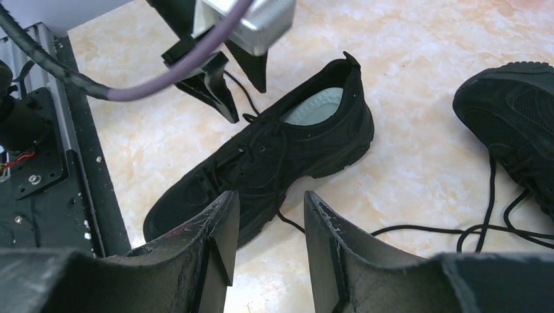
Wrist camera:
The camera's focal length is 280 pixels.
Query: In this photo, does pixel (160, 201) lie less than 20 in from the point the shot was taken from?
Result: yep
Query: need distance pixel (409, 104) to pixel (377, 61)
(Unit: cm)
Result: 8.5 cm
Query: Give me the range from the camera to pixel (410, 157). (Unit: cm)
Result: 33.5 cm
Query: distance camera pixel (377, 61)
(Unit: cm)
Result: 41.0 cm
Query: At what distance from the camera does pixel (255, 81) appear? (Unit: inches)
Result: 13.0 in
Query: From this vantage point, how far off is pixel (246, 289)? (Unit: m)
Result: 0.291 m
